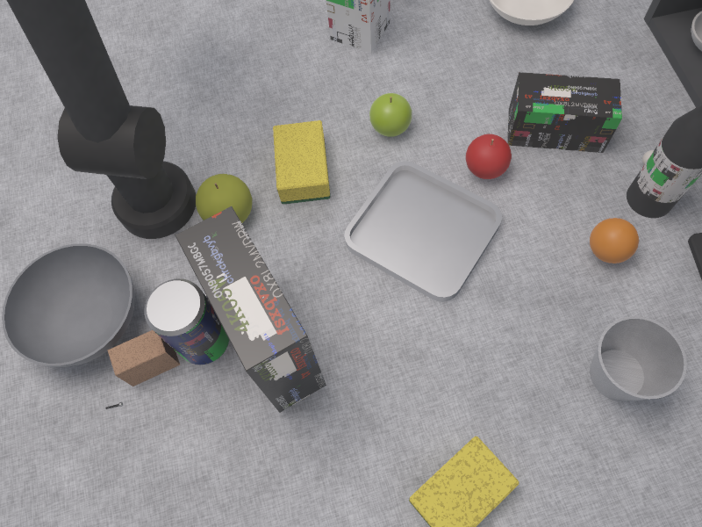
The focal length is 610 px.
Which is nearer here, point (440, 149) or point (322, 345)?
point (322, 345)

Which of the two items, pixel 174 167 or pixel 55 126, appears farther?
pixel 55 126

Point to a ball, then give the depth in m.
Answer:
(614,240), 0.730 m

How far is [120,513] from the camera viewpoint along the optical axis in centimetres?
68.0

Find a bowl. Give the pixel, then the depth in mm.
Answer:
(68, 306), 785 mm

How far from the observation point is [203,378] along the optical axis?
0.740 m

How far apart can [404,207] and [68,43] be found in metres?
0.443

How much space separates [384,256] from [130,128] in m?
0.343

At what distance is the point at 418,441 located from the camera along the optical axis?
69.5cm

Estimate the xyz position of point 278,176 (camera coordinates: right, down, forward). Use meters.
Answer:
(-0.097, -0.117, 0.809)

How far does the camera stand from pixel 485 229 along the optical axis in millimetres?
801

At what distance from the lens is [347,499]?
67.3 centimetres

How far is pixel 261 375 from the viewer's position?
574mm

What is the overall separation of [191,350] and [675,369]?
0.532 meters

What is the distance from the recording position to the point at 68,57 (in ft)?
1.898

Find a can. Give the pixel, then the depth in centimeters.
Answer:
(186,321), 64.1 centimeters

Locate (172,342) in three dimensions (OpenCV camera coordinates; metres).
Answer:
(-0.196, 0.087, 0.664)

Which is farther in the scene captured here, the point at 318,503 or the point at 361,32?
the point at 361,32

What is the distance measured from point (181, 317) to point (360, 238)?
0.878ft

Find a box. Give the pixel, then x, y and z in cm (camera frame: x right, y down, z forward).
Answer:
(142, 358), at (-24.0, 11.0, 69.7)

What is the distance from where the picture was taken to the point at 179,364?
29.31 inches
